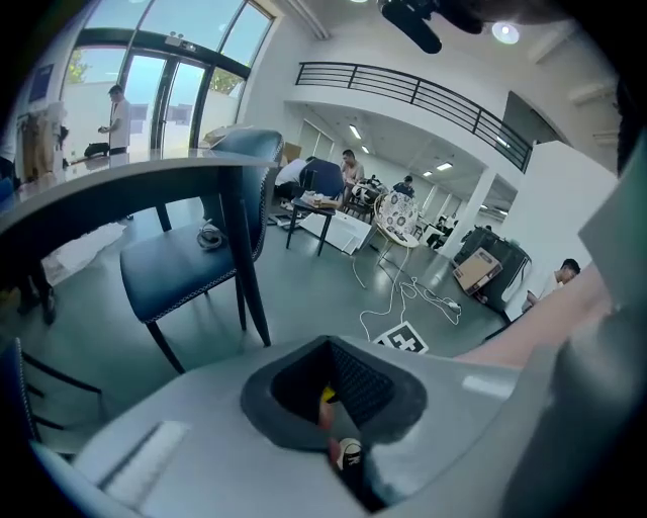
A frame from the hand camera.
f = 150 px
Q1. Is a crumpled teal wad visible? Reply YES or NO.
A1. NO

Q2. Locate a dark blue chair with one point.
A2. (x=187, y=269)

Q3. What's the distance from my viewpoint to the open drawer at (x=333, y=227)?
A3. This photo doesn't show any open drawer.

